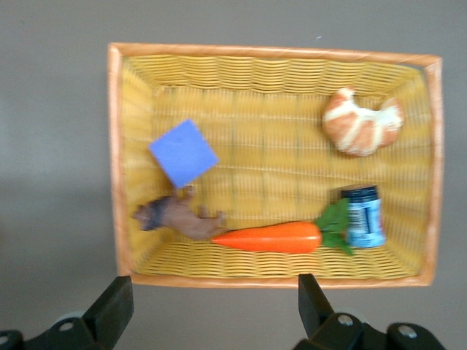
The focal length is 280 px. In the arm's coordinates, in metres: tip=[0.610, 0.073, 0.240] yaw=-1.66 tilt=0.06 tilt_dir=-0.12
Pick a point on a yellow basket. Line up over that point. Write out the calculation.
Yellow basket: pixel (273, 55)
Where the gripper would land: (225, 208)
Offset right in the image ≈ 0.059 m
Offset up in the image ≈ 0.190 m
Image right, in the arm's axes = (cos(yaw), sin(yaw)) = (cos(-1.66), sin(-1.66)) = (-0.089, -0.996)
Image up, in the arm's axes = (-sin(yaw), cos(yaw)) = (0.996, -0.089)
Move = offset right × image right + offset up × image up = 0.059 × (-0.089, -0.996) + 0.190 × (0.996, -0.089) = (0.184, -0.076) m
Goal = tip + move = (0.610, 0.073) + (0.184, -0.076) = (0.794, -0.003) m
Distance to move = √(0.184² + (-0.076)²) = 0.199 m
Lined up to begin with (within 0.02 m)? 0.199 ≥ 0.02, so no
